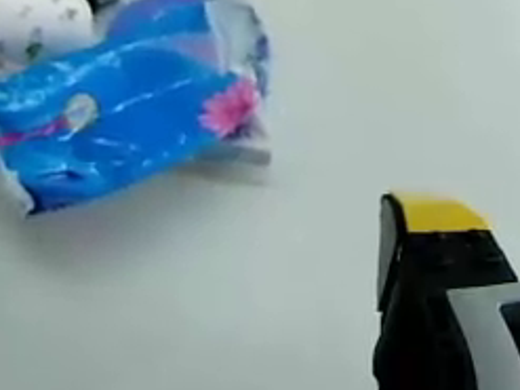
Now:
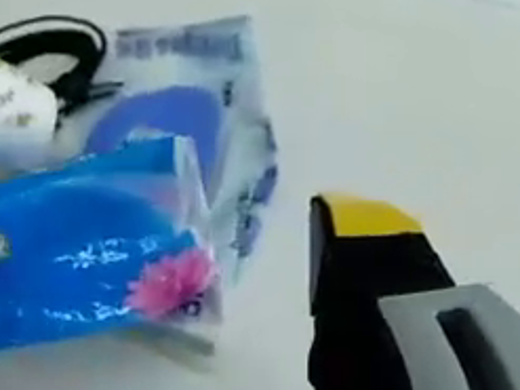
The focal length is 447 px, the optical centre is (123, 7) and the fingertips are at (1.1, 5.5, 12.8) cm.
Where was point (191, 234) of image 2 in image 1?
[233, 73]
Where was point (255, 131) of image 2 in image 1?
[242, 13]
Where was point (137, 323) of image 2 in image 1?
[208, 147]
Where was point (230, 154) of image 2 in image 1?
[229, 29]
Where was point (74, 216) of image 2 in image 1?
[143, 72]
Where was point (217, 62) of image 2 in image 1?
out of view
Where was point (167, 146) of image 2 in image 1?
[199, 12]
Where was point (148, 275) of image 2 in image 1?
[212, 105]
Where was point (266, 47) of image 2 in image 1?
out of view
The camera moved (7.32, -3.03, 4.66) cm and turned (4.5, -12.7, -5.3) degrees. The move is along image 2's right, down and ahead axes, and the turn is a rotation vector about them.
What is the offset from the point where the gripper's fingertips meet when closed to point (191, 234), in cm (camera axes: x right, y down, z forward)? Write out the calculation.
Match in image 1: (233, 73)
Lens distortion: large, but it mostly cancels out here
With the camera's turn undone = (233, 73) rotated by (-4.5, 12.7, 5.3) degrees = (340, 133)
Shift in x = 340 - 191 = 149 px
Pixels from centre = 340 - 123 = 217 px
Depth = (focal length * move right - pixels from centre * move ahead) / shift = (447 * 7.32 - 217 * 4.66) / 149 = (3272.04 - 1011.22) / 149 = 2260.82 / 149 = 15.2 cm
Right of the camera: about 2.6 cm
Down from the camera: about 8.6 cm
Offset = (right, down, depth) - fingertips = (2.6, 8.6, 15.2) - (1.1, 5.5, 12.8) = (1.5, 3.1, 2.4) cm
Between the fingers? no
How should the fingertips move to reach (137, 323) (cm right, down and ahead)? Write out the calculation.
Match in image 1: (208, 147)
Lens distortion: large, but it mostly cancels out here
With the camera's turn undone = (208, 147) rotated by (-4.5, 12.7, 5.3) degrees = (304, 211)
Shift in x = 304 - 137 = 167 px
Pixels from centre = 304 - 123 = 181 px
Depth = (focal length * move right - pixels from centre * move ahead) / shift = (447 * 7.32 - 181 * 4.66) / 167 = (3272.04 - 843.46) / 167 = 2428.58 / 167 = 14.5 cm
Right of the camera: about 0.6 cm
Down from the camera: about 12.5 cm
Offset = (right, down, depth) - fingertips = (0.6, 12.5, 14.5) - (1.1, 5.5, 12.8) = (-0.5, 7.0, 1.7) cm
Between the fingers? no
